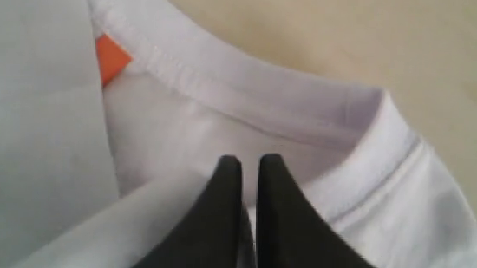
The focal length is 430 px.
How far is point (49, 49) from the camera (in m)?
0.164
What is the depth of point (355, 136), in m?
0.153
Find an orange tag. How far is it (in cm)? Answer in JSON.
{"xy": [111, 60], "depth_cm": 16.5}
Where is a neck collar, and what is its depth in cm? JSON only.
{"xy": [239, 91], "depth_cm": 16.1}
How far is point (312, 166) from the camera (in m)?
0.155
